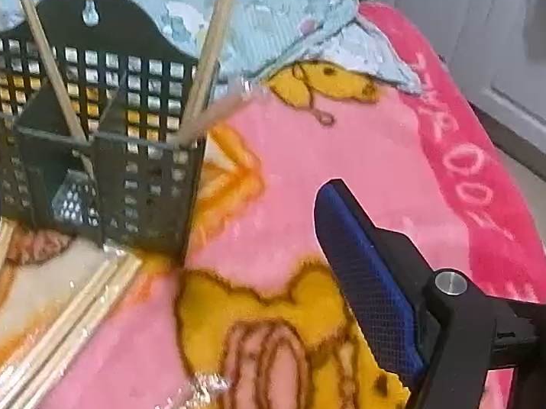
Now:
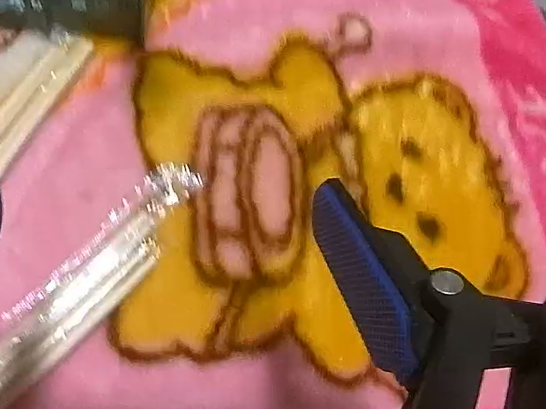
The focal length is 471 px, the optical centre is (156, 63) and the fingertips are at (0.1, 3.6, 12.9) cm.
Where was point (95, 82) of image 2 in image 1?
[142, 295]
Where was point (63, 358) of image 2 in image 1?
out of view
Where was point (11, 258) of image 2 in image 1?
out of view
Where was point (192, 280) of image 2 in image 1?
out of view
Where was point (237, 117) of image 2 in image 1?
[259, 331]
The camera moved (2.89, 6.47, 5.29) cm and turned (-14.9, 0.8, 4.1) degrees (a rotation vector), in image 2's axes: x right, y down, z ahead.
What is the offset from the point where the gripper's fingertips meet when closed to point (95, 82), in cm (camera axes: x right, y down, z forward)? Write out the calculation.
In image 1: (142, 295)
Lens distortion: too large to triangulate
Estimated depth ~ 25.8 cm
Right of the camera = (x - centre x) * depth / focal length = (95 - 156) * 25.8 / 471 = -3.3 cm
Down from the camera = (y - centre y) * depth / focal length = (82 - 63) * 25.8 / 471 = 1.0 cm
Offset = (right, down, depth) - fingertips = (-3.3, 1.0, 25.8) - (0.1, 3.6, 12.9) = (-3.4, -2.6, 12.9) cm
Between the fingers? no
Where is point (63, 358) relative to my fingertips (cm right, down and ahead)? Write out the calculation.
In image 1: out of view, so can't triangulate
Estimated depth ~ 15.9 cm
Right of the camera ~ -3.7 cm
Down from the camera ~ 11.8 cm
Offset = (right, down, depth) - fingertips = (-3.7, 11.8, 15.9) - (0.1, 3.6, 12.9) = (-3.8, 8.2, 3.0) cm
Between the fingers? no
